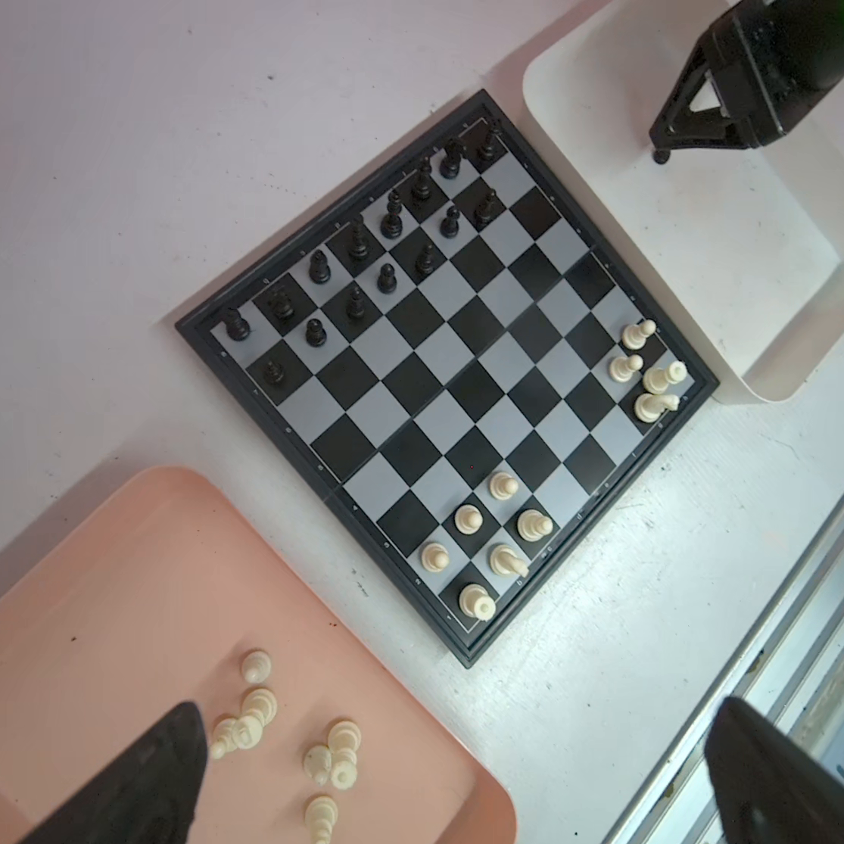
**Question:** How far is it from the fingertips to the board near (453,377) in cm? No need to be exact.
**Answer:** about 24 cm

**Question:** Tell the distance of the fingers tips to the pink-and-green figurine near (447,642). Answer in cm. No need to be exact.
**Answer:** pink-and-green figurine not visible

